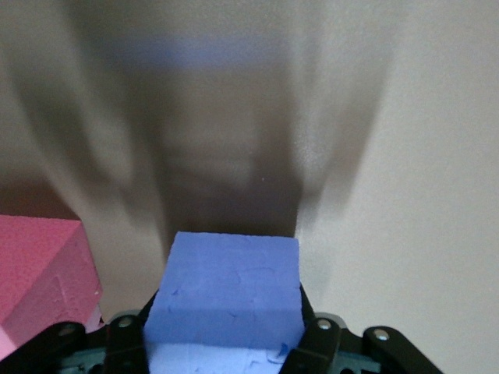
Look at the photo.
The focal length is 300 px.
- the pink block at x=49, y=280 camera distance: 14 cm
- the purple block at x=229, y=291 measured width: 6 cm
- camera depth of the purple block at x=229, y=291: 12 cm
- Distance (the purple block at x=229, y=291, the pink block at x=49, y=280): 8 cm
